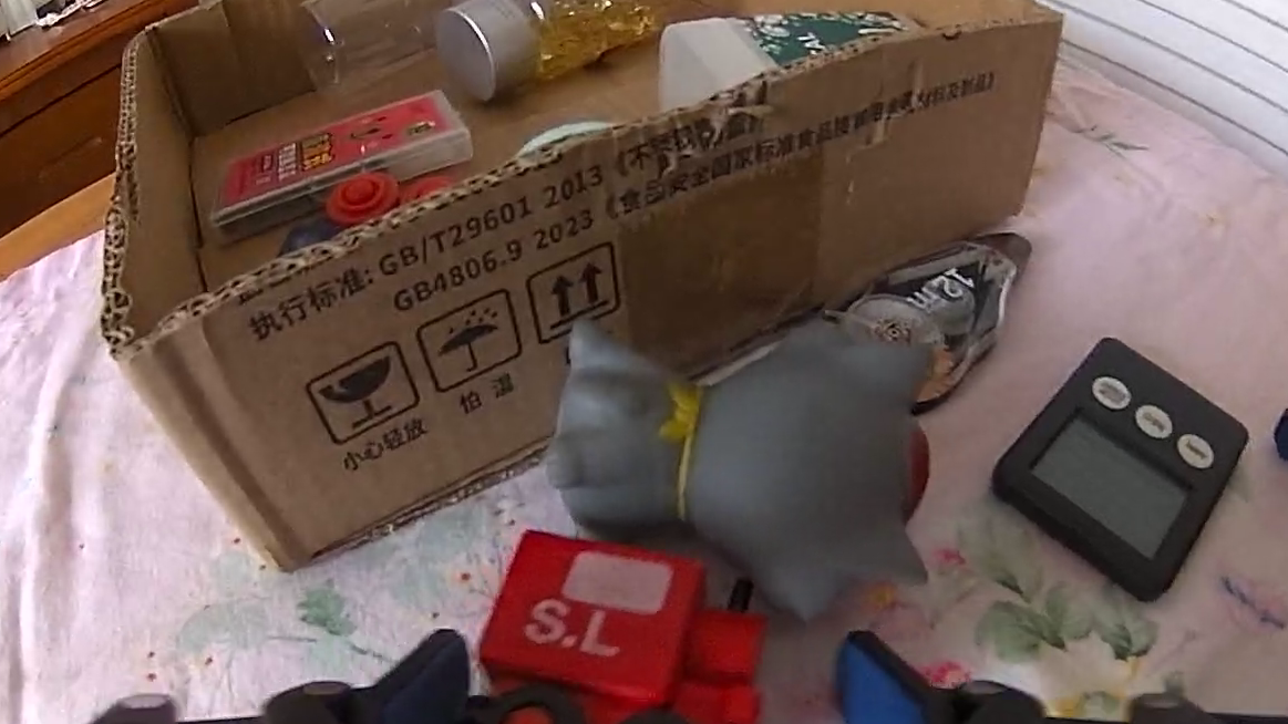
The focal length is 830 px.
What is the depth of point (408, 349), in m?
0.154
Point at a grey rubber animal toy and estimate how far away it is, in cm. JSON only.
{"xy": [754, 472], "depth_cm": 14.9}
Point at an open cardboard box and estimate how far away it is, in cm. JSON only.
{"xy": [555, 262], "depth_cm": 16.0}
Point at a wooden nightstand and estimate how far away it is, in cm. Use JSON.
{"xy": [33, 74], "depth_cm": 68.5}
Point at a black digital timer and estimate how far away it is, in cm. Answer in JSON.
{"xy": [1121, 459], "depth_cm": 18.0}
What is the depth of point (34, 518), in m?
0.193
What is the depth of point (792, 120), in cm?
16.6
